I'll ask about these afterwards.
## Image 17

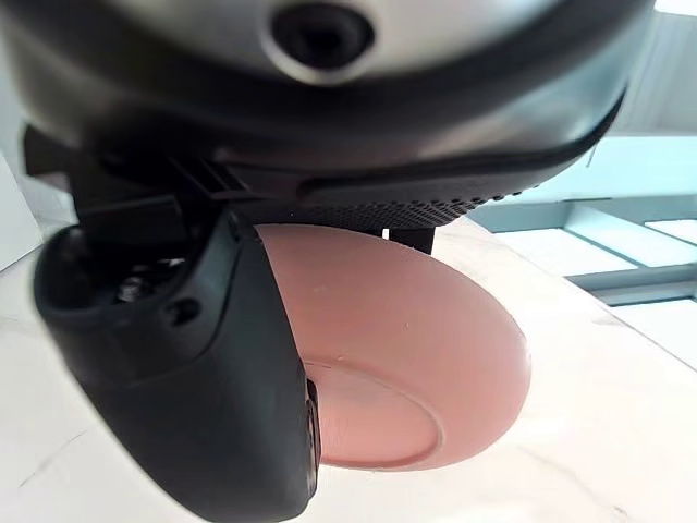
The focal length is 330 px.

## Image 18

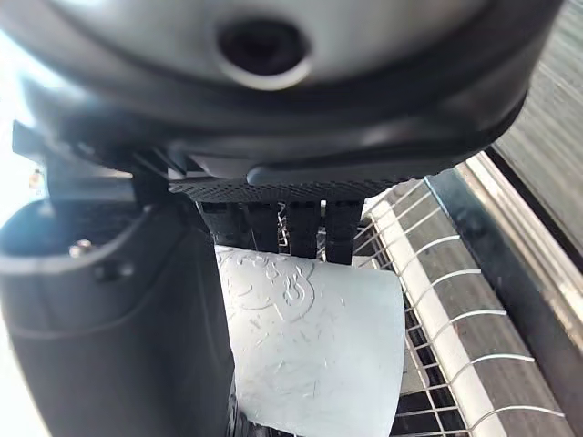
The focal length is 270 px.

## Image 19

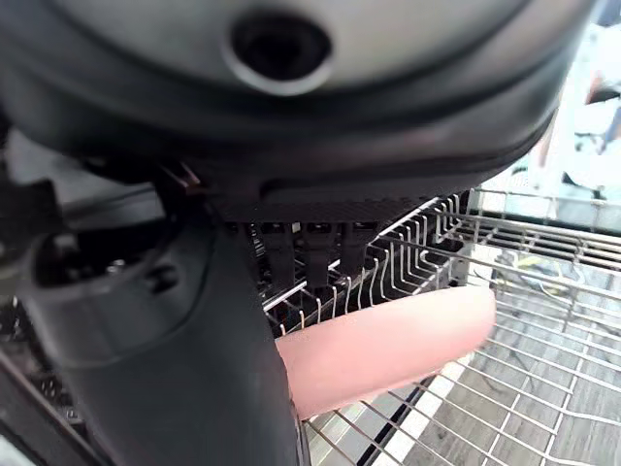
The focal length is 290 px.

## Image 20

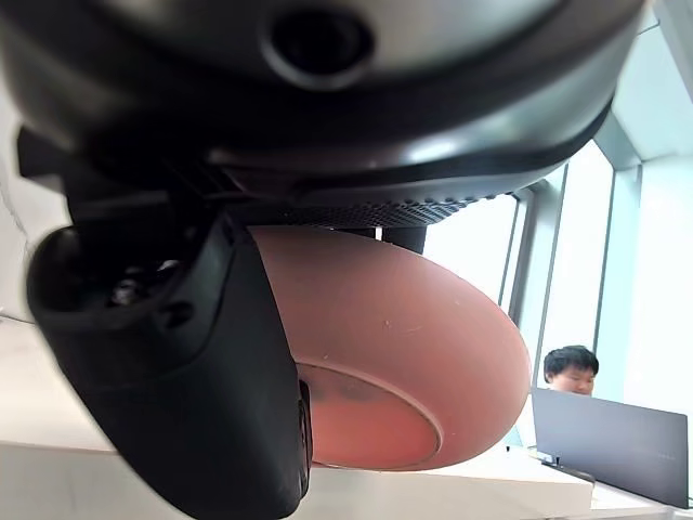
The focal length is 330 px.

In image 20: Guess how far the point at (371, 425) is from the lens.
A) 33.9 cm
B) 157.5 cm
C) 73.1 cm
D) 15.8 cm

D

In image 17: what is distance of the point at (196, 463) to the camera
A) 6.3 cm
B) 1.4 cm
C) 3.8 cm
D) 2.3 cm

A

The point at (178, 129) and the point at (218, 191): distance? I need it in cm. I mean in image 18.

2.5 cm.

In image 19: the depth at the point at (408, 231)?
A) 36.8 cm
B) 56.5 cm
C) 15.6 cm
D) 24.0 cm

A

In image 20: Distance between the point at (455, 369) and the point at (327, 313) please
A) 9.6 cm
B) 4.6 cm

B

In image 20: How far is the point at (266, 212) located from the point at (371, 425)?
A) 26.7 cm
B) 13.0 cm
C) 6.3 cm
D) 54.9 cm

B

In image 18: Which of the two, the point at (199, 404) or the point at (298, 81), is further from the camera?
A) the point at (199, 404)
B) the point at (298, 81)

A

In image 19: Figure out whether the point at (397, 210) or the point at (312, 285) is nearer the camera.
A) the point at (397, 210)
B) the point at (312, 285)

A

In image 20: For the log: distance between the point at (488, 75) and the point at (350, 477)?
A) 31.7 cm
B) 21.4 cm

B

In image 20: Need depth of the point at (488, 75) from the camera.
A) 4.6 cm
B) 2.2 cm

A

